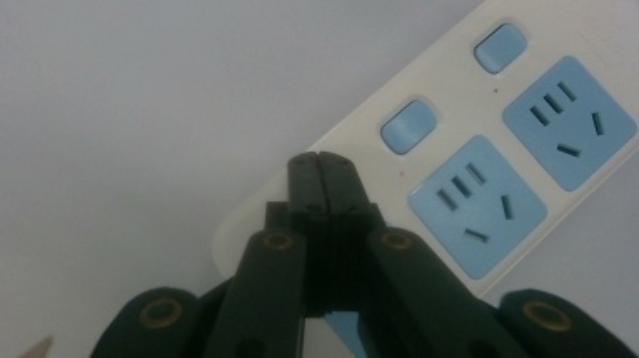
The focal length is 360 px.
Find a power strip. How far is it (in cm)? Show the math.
Position in the image: (488, 139)
Edge pixels: (442, 39), (586, 194)
Size in the image = √((586 − 442)² + (194 − 39)²) = 212 px
Physical size ≈ 6.8 cm
Depth = focal length × physical size ÷ size in the image = 360 × 6.8 ÷ 212 = 11.5 cm
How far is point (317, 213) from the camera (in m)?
0.077
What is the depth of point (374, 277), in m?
0.068
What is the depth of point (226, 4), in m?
0.147
